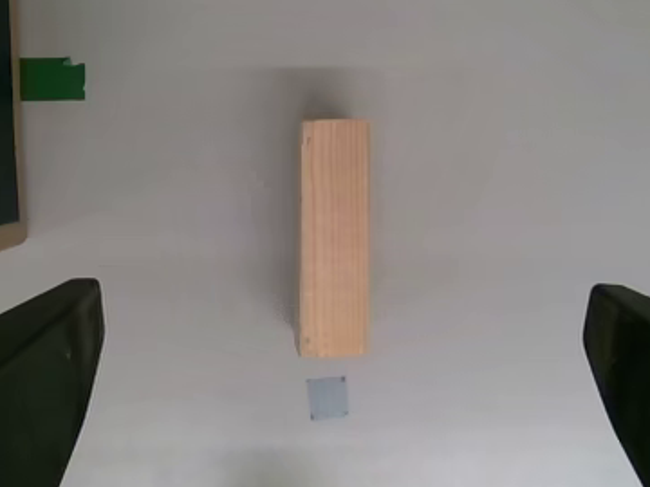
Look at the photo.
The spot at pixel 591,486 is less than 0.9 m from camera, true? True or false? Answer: true
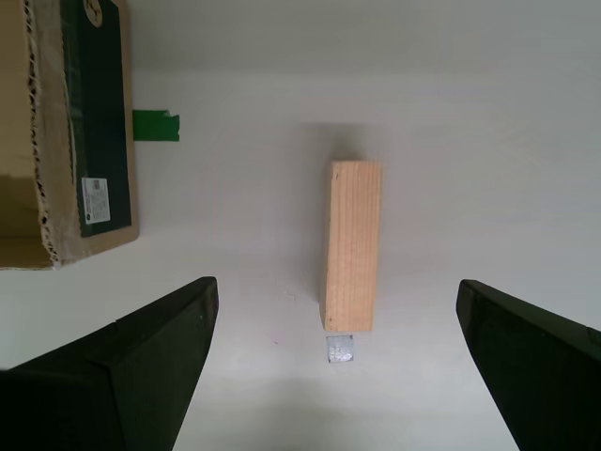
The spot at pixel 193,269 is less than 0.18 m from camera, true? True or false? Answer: false
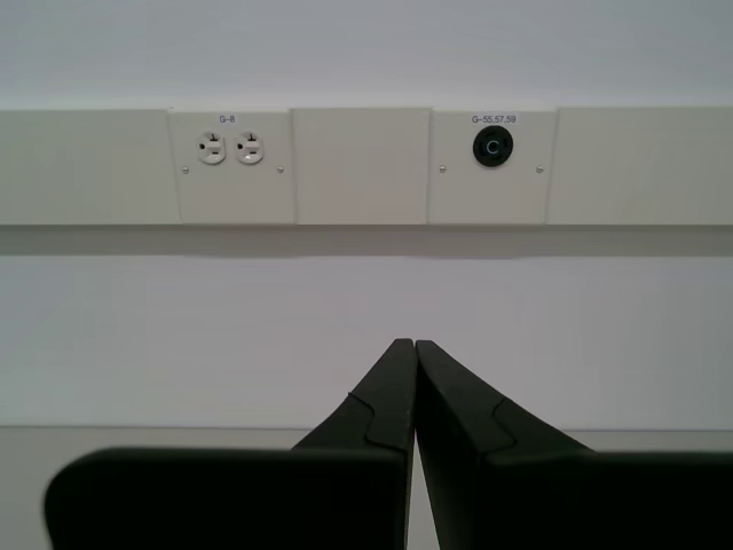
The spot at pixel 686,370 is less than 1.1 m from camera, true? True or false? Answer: true
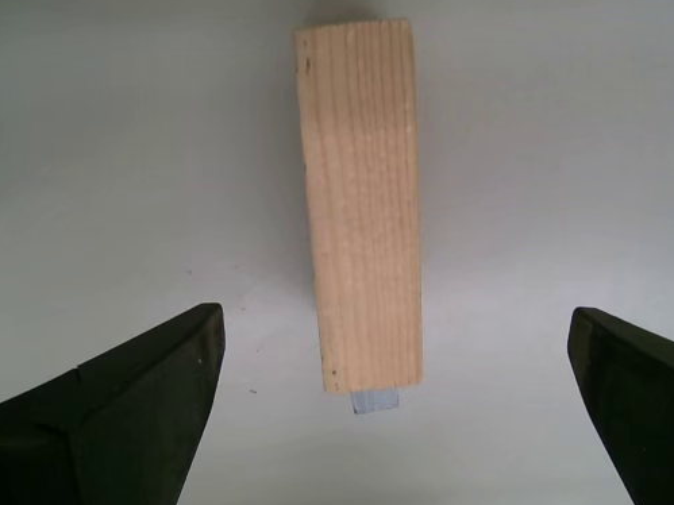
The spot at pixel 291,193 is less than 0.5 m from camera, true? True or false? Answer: true
